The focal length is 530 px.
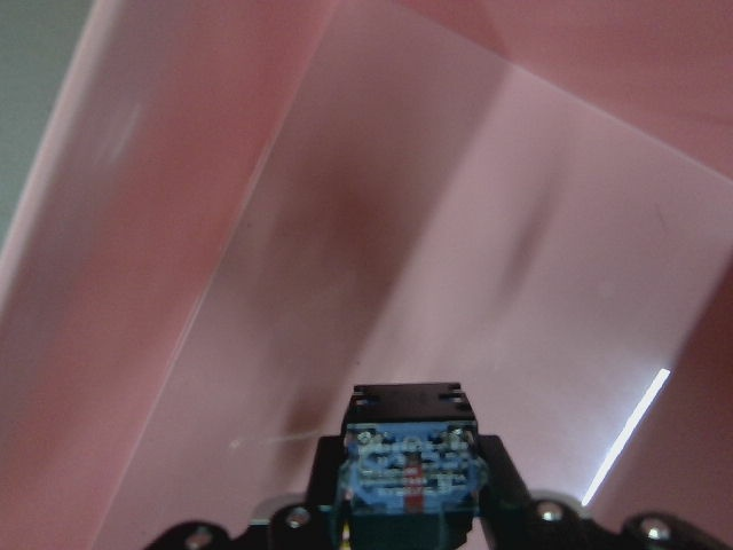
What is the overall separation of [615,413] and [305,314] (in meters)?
0.11

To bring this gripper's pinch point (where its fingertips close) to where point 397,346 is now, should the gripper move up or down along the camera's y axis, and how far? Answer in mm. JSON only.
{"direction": "up", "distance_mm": 35}

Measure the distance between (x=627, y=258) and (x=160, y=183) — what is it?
0.14 m

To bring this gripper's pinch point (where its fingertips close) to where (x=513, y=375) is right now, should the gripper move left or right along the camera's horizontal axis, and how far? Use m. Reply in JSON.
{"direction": "right", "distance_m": 0.035}

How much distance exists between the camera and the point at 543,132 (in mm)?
160

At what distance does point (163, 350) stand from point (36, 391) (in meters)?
0.05

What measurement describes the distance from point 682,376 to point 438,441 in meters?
0.09

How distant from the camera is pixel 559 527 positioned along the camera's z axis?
0.11 metres

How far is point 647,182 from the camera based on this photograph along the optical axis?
162 mm

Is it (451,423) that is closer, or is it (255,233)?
(451,423)

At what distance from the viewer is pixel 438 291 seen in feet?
0.55

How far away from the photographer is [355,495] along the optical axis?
0.14 m

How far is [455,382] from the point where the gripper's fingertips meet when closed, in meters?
0.03

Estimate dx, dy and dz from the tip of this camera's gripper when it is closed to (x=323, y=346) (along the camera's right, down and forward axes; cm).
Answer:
(-2.7, -3.5, 1.2)

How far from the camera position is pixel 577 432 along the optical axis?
0.573 feet

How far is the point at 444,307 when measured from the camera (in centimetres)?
16.9

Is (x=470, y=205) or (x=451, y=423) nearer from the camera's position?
(x=451, y=423)

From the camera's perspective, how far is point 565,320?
0.554 feet

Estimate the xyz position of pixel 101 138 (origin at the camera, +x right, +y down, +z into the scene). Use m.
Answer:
(-0.050, -0.026, 0.100)

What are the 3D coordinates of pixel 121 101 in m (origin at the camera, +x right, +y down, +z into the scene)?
(-0.047, -0.033, 0.100)

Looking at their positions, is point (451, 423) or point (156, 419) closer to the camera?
point (451, 423)

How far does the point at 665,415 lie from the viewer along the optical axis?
173 mm

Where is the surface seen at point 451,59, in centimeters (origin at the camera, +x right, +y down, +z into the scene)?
(2.5, -6.5, 15.8)

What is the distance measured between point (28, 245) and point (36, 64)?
0.10 meters

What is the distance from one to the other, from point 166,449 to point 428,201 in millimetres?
119
